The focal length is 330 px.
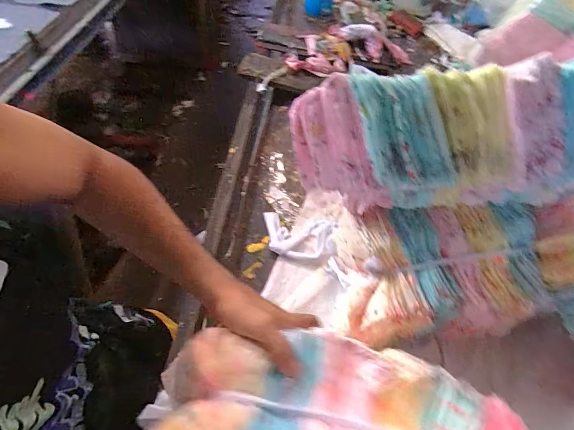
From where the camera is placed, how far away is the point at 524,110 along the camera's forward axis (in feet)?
1.067

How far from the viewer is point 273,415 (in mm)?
339

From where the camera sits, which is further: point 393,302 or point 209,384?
point 393,302

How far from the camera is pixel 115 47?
6.759 ft

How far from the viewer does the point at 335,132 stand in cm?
36.9

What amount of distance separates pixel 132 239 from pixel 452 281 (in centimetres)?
43.4

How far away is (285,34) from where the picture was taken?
1.002 meters

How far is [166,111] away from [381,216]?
2.051 m

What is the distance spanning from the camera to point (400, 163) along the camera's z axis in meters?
0.347

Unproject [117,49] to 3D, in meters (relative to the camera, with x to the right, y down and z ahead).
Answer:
(-1.029, -1.021, 2.069)

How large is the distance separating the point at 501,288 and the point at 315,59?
2.484ft

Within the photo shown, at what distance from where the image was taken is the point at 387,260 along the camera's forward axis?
1.557 ft

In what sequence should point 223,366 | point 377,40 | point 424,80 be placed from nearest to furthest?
point 424,80 → point 223,366 → point 377,40

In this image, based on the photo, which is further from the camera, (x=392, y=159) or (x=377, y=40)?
(x=377, y=40)

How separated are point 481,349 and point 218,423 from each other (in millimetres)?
429

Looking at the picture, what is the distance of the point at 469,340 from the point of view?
1.732 ft

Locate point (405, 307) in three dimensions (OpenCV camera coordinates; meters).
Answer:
(0.163, 0.125, 0.449)

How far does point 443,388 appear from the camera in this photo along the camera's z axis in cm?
39.6

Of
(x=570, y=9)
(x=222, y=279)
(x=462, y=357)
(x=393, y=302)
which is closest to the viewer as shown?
(x=222, y=279)

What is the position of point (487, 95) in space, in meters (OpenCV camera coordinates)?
(0.221, -0.132, 0.335)

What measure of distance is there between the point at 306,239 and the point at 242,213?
15.0 centimetres

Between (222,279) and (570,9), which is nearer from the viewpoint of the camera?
(222,279)

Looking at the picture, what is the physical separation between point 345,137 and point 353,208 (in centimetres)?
14.7
